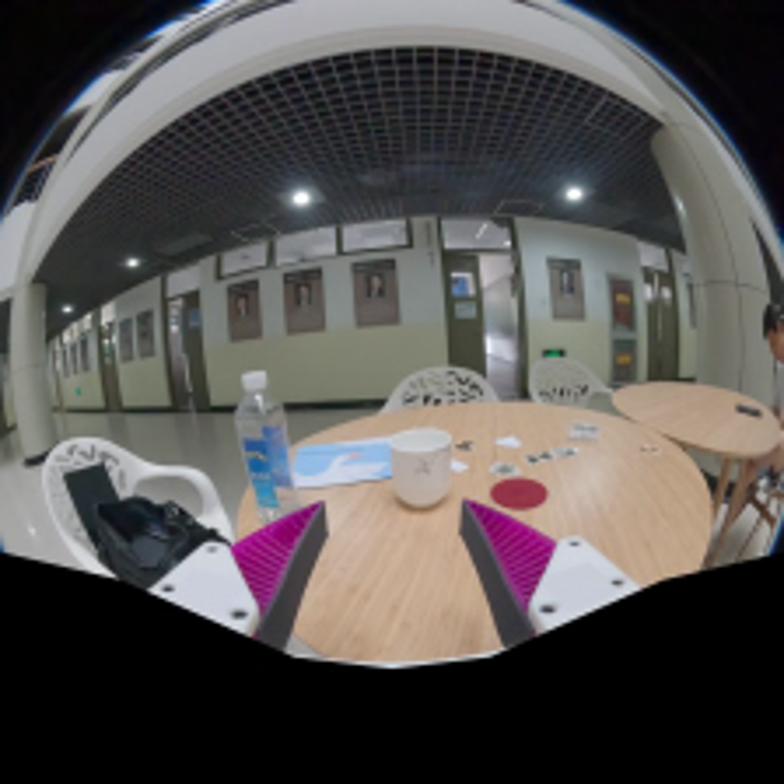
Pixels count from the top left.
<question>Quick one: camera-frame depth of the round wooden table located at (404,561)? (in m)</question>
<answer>Approx. 0.306m</answer>
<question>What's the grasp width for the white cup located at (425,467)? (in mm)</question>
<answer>Approx. 76mm</answer>
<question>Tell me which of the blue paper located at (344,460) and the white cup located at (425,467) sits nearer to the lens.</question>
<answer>The white cup</answer>
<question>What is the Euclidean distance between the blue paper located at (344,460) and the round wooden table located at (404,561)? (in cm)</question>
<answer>Approx. 32.7cm</answer>
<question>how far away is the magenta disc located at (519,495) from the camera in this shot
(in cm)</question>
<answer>Approx. 41.9cm</answer>
